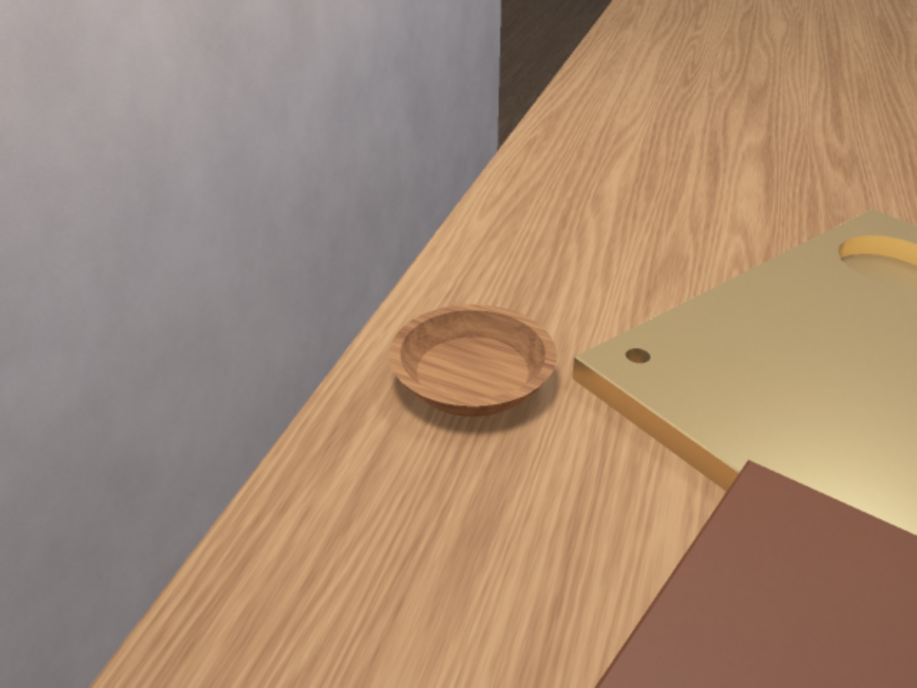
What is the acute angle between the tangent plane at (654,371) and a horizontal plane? 0 deg.
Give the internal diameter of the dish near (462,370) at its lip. 4.7 centimeters.
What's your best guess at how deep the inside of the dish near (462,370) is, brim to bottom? 0.8 centimeters.
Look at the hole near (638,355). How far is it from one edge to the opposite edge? 0.8 centimeters.
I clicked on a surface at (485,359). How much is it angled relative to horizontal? 0 deg.
